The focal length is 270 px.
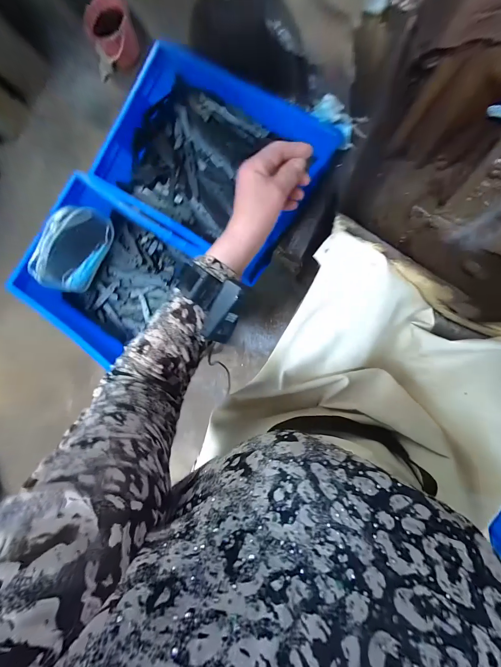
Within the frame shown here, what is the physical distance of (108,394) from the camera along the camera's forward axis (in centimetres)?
25.5

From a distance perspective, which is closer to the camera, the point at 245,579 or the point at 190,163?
the point at 245,579

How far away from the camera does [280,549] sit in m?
0.162

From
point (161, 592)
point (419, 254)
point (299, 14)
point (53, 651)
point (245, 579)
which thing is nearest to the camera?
point (53, 651)

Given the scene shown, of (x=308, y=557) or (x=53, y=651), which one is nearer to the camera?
(x=53, y=651)

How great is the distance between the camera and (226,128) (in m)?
0.554

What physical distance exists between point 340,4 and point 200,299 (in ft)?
1.230

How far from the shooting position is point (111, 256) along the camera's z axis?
652 mm

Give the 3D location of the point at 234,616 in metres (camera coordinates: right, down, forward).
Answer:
(-0.008, 0.139, 0.130)

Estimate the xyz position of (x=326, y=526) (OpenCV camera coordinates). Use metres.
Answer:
(0.050, 0.128, 0.177)

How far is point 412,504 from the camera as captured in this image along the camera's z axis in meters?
0.193

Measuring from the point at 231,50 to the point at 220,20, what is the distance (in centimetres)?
4.3

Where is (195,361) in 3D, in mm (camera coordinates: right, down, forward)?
(-67, 34, 321)

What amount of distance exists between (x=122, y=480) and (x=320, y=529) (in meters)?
0.134

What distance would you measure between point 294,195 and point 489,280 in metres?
0.395

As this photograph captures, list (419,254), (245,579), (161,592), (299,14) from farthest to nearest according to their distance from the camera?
(419,254) > (299,14) > (245,579) > (161,592)

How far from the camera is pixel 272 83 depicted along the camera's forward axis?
489mm

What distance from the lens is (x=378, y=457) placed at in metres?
0.327

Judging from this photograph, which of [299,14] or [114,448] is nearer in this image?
[114,448]

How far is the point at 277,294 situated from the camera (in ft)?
4.072

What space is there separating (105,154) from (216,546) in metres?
0.710

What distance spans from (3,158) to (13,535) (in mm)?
2352

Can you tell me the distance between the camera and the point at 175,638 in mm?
116
